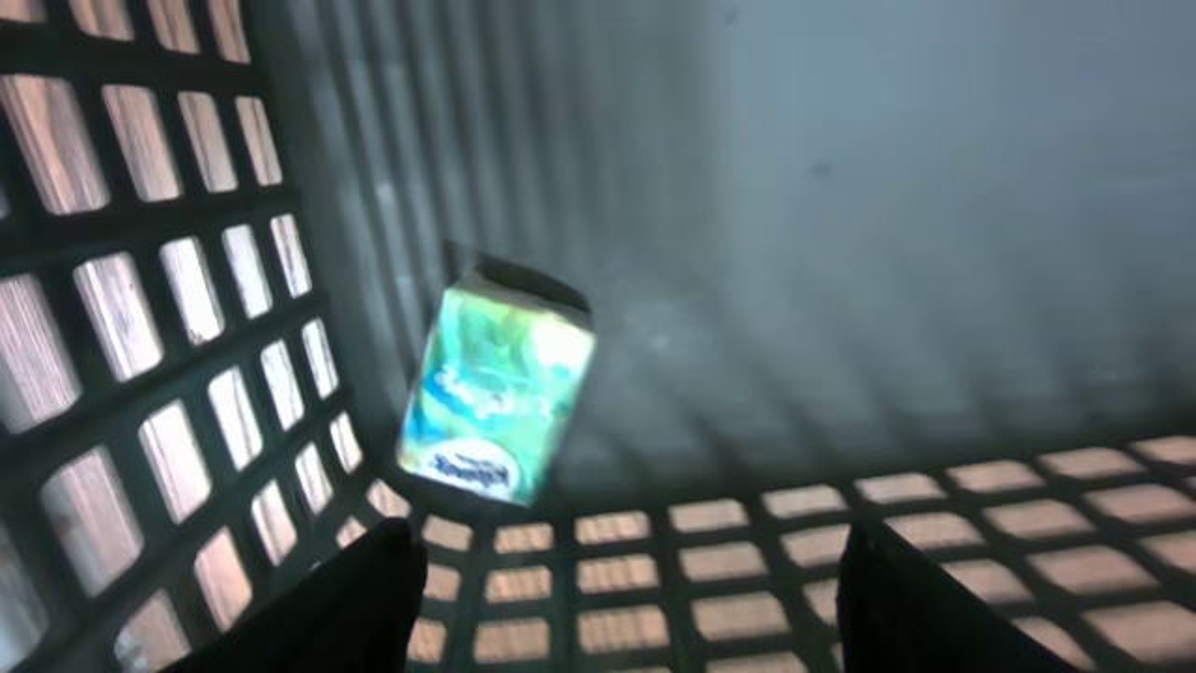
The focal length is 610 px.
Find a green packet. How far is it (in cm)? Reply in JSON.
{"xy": [509, 352], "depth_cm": 20.5}
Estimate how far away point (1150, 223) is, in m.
0.223
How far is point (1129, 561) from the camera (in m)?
0.180
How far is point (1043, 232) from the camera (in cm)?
22.3
